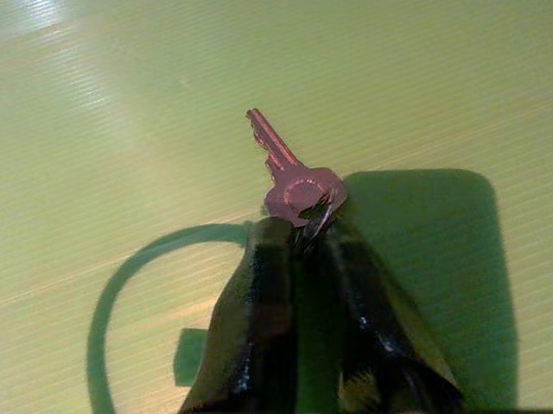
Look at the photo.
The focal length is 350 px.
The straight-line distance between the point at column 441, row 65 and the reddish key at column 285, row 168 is 71mm.
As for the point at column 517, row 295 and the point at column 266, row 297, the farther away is the point at column 517, row 295.
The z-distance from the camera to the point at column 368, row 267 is 73mm.
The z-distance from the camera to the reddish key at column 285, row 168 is 116mm.
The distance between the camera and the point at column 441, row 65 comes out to 128mm.
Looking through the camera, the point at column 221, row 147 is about 122mm away.
